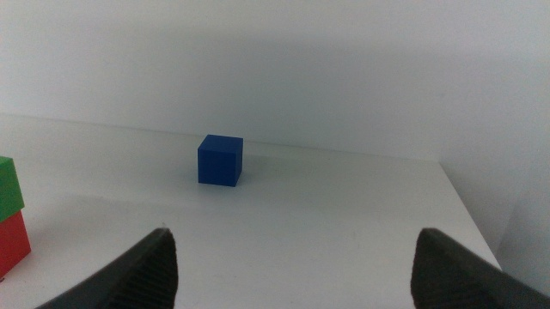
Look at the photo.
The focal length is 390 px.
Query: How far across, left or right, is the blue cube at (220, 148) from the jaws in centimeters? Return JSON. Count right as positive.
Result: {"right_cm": -7.7}
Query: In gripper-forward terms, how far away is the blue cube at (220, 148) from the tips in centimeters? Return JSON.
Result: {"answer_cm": 37.3}
